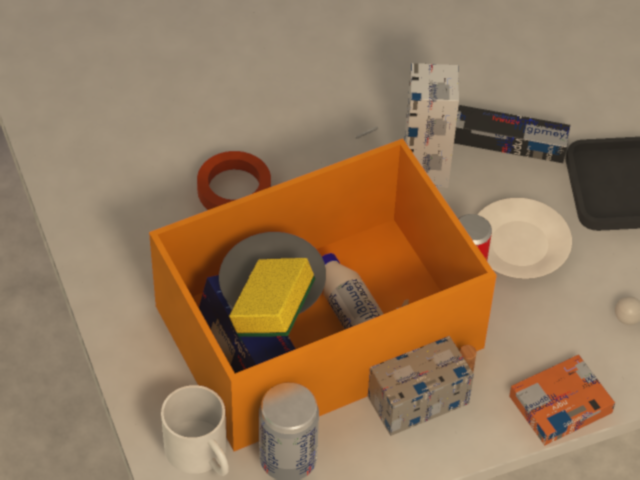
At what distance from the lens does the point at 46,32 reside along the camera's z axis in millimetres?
2803

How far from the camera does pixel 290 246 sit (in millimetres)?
2397

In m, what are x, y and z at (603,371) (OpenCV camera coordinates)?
(0.388, 0.180, 2.437)

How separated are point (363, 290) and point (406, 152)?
198 millimetres

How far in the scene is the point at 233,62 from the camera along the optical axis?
2.77m

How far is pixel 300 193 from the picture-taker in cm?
243.0

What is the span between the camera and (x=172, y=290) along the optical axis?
2345 millimetres

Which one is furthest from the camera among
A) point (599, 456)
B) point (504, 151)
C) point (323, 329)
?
point (599, 456)

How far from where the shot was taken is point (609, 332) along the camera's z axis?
2.48 m

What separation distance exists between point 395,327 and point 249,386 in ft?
0.68

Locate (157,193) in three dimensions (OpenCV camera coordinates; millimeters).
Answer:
(-238, -68, 2610)

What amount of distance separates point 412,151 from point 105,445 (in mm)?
936

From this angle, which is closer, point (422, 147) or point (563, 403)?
point (563, 403)

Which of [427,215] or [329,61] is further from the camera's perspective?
[329,61]

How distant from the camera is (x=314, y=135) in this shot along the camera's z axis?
8.808ft

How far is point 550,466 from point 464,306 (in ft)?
2.97

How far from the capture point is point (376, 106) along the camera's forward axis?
2.72 metres
